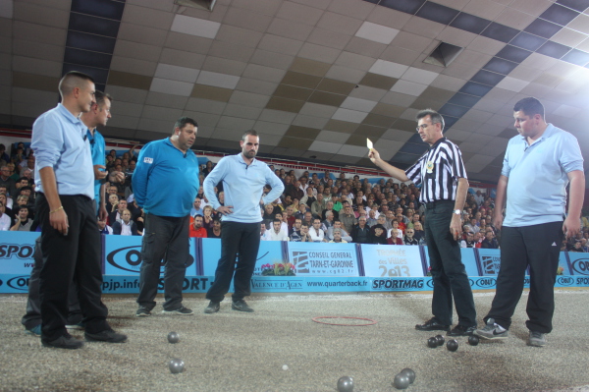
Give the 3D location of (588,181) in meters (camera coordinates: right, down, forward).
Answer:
(14.31, -0.72, 20.33)

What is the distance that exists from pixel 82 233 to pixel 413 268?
292 inches

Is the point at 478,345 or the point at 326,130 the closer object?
the point at 478,345

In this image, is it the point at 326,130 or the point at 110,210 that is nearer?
the point at 110,210

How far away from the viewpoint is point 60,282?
2.47 m

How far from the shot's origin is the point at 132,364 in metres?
2.23

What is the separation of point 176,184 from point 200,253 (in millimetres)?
3041

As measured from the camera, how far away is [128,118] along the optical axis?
41.1ft

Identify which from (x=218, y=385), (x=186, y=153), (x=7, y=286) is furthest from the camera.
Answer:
(x=7, y=286)

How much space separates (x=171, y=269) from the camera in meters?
4.18

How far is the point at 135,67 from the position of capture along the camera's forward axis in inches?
436

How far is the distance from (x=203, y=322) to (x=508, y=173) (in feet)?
9.97

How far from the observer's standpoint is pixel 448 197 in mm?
3684

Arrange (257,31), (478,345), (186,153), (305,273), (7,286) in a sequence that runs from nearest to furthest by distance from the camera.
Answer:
(478,345)
(186,153)
(7,286)
(305,273)
(257,31)

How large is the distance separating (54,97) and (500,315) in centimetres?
1210

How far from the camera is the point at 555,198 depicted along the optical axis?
3.36m

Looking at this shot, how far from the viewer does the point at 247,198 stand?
467 centimetres

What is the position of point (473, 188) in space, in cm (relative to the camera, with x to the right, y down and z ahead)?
(816, -36, 1903)

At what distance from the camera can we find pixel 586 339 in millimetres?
3494

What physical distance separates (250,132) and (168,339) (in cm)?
265

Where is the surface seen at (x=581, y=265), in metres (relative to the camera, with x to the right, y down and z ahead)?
(7.62, 1.85, 11.08)

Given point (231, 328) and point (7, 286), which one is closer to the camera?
point (231, 328)

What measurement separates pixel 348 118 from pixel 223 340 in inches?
474
